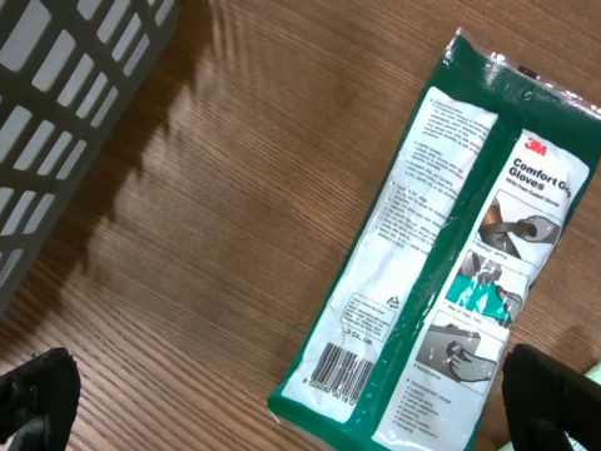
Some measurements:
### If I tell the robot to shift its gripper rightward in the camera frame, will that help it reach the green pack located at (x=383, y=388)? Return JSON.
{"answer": "yes"}

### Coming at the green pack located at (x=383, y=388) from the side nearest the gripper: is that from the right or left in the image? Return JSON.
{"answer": "left"}

